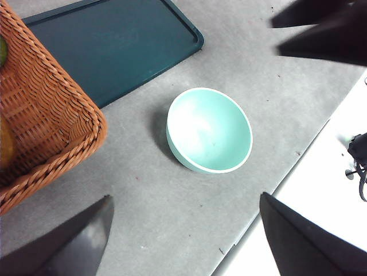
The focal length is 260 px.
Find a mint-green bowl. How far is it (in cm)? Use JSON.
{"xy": [209, 130], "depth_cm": 40.4}
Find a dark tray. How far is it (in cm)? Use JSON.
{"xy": [115, 46], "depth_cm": 39.6}
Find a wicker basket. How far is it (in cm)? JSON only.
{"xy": [46, 132], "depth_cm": 30.6}
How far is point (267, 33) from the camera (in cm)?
55.4
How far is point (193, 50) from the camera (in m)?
0.451
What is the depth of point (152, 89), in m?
0.393
